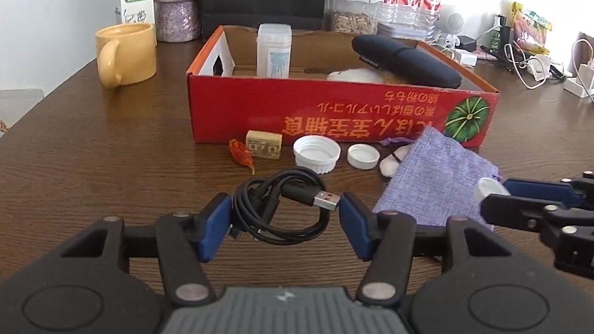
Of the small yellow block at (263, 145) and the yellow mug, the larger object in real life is the yellow mug.
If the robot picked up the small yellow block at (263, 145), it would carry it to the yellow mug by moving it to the left in the frame.
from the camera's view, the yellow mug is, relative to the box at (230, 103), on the left.
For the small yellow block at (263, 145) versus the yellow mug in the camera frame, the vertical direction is down.
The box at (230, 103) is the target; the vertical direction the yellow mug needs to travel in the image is down.
